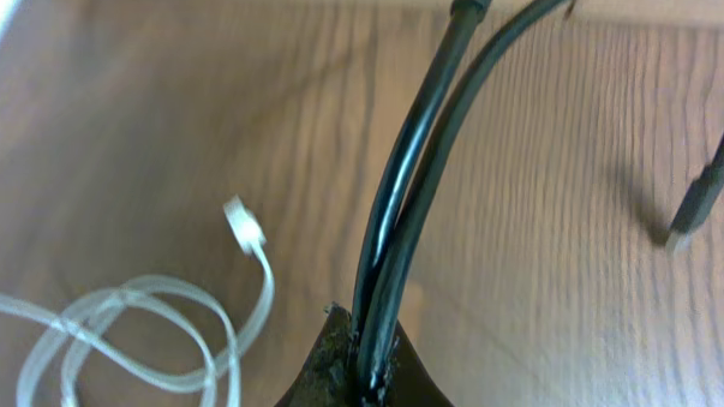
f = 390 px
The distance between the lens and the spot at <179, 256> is 22.5cm.
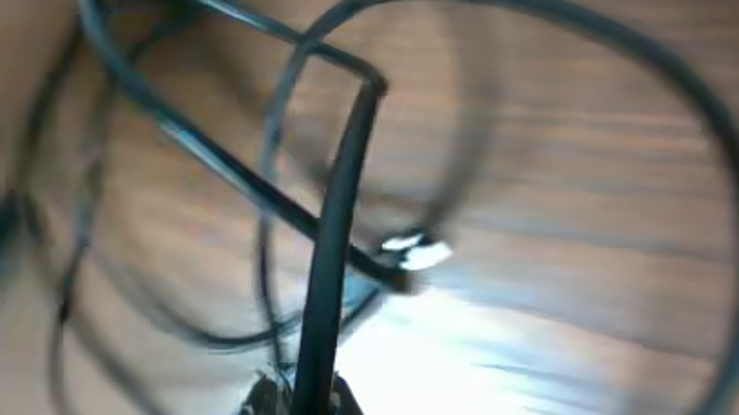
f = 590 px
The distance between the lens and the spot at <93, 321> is 26.9cm.
